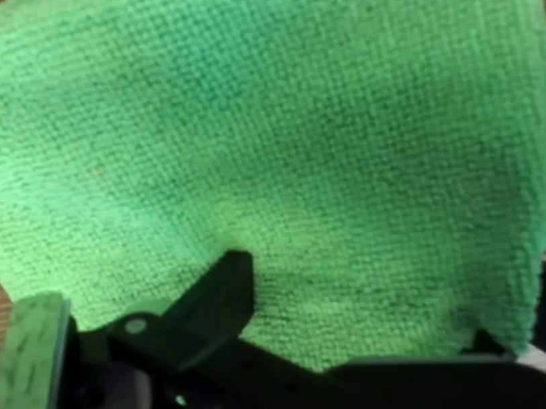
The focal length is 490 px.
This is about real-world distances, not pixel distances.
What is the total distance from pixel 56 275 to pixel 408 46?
0.12 metres

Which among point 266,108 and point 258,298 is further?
point 258,298

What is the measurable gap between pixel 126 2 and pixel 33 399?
3.44 inches

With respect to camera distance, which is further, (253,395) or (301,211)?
(301,211)

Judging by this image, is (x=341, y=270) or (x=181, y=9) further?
(x=341, y=270)

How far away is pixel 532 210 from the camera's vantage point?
123mm

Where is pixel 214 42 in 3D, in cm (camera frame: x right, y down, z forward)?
(-1.4, -3.9, 11.9)

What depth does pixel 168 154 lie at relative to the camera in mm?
133

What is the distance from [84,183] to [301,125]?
2.46 inches

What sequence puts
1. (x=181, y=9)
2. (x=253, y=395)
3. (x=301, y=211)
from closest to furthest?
(x=253, y=395) < (x=181, y=9) < (x=301, y=211)

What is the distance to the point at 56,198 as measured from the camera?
142 millimetres

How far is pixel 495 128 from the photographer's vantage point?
0.388 ft

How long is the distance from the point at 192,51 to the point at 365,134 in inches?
1.87

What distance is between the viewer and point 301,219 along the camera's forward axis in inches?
5.37

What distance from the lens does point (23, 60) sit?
12.6 cm

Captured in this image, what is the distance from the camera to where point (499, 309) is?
0.14m

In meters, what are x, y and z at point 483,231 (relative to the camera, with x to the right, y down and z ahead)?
(0.055, 0.007, 0.129)

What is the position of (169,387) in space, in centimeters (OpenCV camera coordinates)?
(-2.0, 3.6, 9.7)

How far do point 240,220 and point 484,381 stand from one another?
7.4cm

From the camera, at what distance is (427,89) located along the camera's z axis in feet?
0.39

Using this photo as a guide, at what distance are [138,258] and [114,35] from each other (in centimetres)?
6.5

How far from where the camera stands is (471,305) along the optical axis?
138 millimetres

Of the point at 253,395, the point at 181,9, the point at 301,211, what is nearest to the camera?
the point at 253,395
